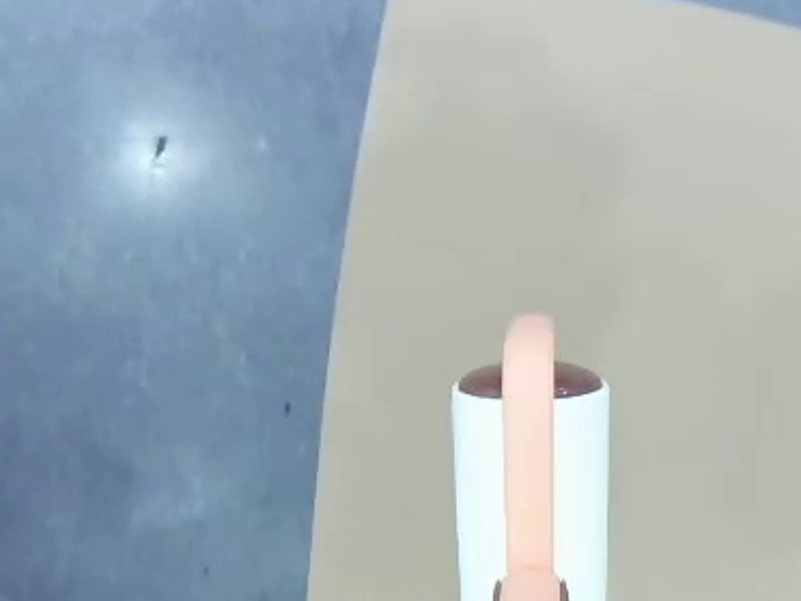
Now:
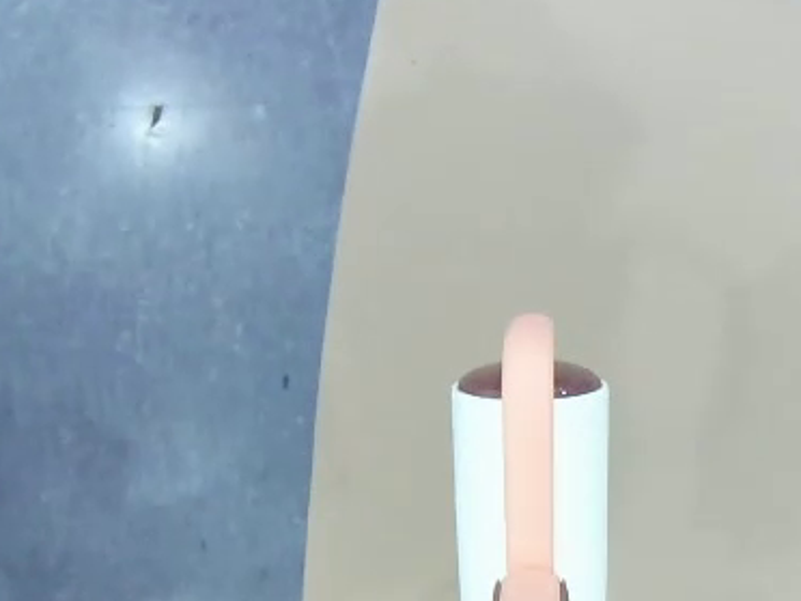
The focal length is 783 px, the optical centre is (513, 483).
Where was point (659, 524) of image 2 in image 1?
[646, 527]
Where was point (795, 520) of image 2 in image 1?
[776, 523]
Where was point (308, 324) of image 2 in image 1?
[310, 352]
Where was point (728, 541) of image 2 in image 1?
[712, 543]
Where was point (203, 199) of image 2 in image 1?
[207, 229]
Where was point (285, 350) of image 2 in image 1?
[287, 377]
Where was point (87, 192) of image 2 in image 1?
[93, 222]
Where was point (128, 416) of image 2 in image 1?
[132, 442]
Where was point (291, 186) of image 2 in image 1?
[293, 217]
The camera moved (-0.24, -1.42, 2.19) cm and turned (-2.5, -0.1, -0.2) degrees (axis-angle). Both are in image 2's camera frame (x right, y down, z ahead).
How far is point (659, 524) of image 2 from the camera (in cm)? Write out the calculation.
Match in image 1: (646, 527)
Lens distortion: small
With the camera's turn undone = (646, 527) rotated by (2.5, 0.1, 0.2) degrees = (647, 493)
Parallax in y = 493 - 524 = -31 px
Pixels from centre = 493 - 483 = 10 px
Depth = (focal length * move down - pixels from centre * move ahead) / parallax = (783 * (-1.42) - 10 * 2.19) / (-31) = (-1111.86 - 21.9) / (-31) = -1133.76 / (-31) = 36.6 cm
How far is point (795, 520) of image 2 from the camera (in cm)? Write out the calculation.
Match in image 1: (776, 523)
Lens distortion: too large to triangulate
Depth ~ 36.7 cm
